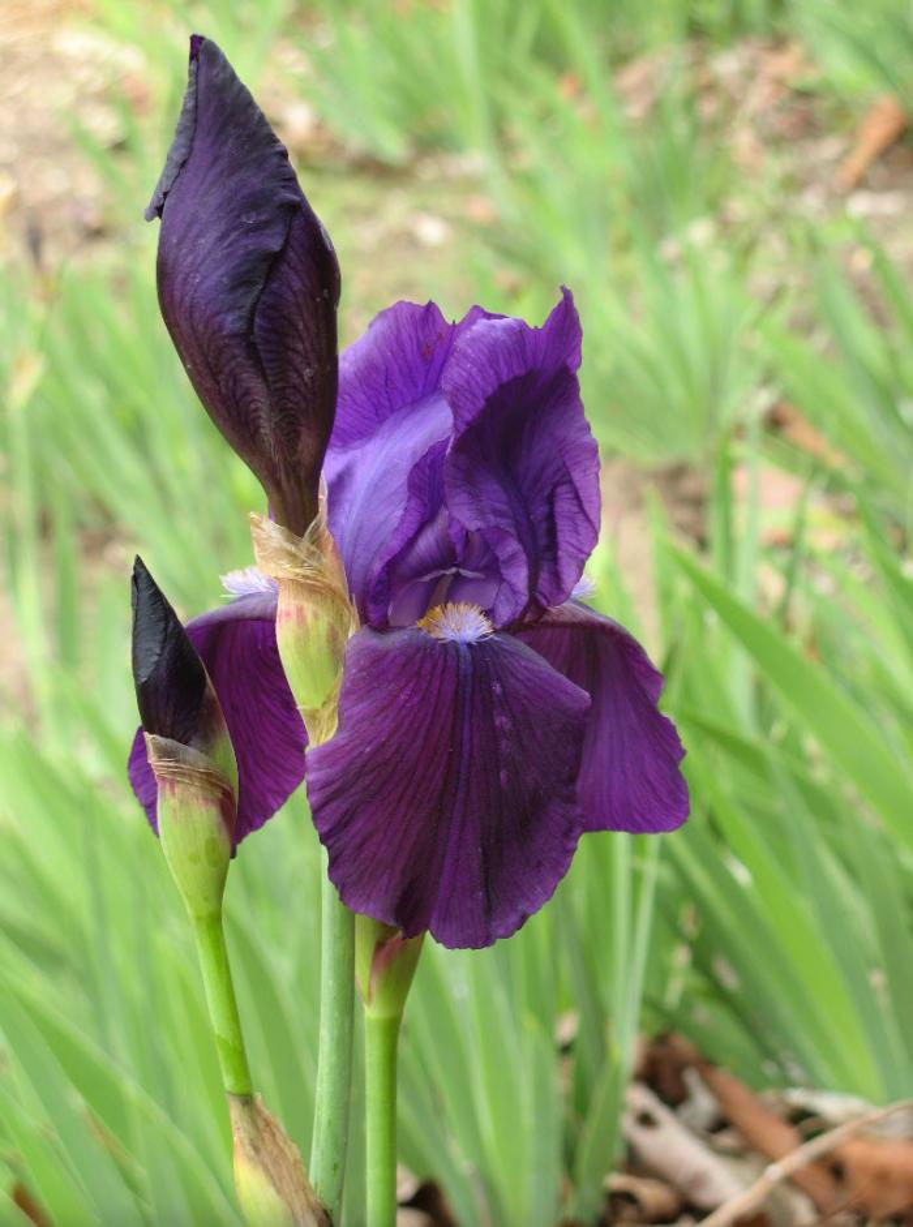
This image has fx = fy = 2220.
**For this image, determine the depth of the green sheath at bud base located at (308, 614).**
about 401 millimeters

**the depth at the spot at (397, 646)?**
about 403 millimeters

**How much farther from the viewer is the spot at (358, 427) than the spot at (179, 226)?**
about 62 millimeters

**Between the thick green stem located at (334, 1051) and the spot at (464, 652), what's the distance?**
about 76 millimeters

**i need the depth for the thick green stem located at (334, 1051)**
about 402 millimeters

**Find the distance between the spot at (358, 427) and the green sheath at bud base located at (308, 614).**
about 70 millimeters

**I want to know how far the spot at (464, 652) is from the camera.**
about 406 millimeters

